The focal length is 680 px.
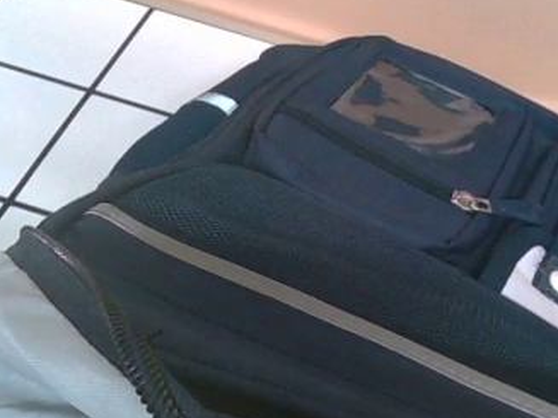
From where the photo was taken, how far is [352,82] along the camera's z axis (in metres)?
0.371

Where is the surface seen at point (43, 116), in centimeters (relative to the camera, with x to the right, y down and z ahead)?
(-14.6, -5.7, 44.2)

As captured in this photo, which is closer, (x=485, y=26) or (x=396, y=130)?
(x=396, y=130)

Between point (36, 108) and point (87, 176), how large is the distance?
0.067 m

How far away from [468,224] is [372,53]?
5.27 inches

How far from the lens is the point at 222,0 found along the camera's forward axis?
0.529 metres

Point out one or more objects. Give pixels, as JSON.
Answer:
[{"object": "backpack", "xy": [478, 296]}]

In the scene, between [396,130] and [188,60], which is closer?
[396,130]

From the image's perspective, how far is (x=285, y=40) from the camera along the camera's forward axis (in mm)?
525

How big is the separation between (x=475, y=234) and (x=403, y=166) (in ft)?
0.163

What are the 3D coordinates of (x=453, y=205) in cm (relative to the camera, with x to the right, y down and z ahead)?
(8.2, -0.2, 31.1)

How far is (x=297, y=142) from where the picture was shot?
1.086 feet

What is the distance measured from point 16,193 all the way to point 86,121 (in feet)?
0.222

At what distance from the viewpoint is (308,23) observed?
1.707ft

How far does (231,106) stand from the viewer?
35.8 centimetres

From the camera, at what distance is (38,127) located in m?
0.436

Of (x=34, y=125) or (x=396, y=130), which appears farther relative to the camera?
(x=34, y=125)

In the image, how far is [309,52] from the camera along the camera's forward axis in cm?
40.0
